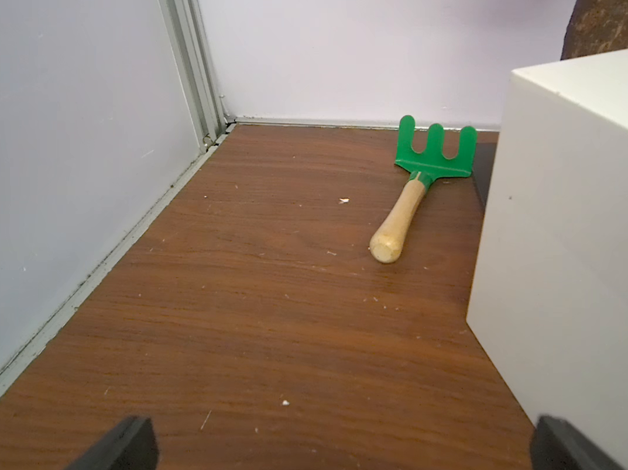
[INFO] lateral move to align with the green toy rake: 8.8 cm right.
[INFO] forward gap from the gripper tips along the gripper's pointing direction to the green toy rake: 28.4 cm.
